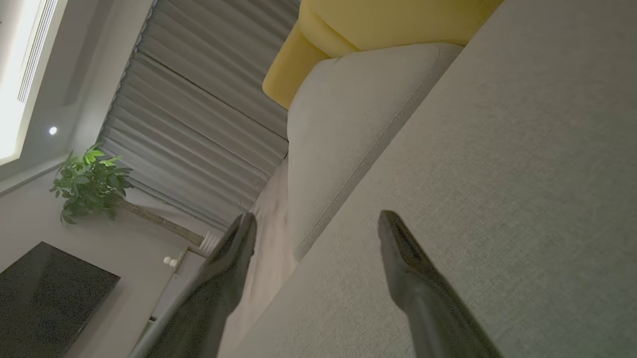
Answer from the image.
pixel (614,305) depth (feet):
0.4
Distance (pixel (515,85), pixel (152,34)) (feet):
12.8
pixel (194,213) depth value (feet):
13.2
pixel (43,278) range from camera (feet):
7.1
pixel (614,305) to pixel (194,213) dist (feet):
14.1
foreground pick, pixel (225,53) vs pixel (515,85):
pixel (515,85)
viewer distance to pixel (152,34) (feet):
10.8
Distance (pixel (48,100), pixel (225,53)) (feet):
6.0
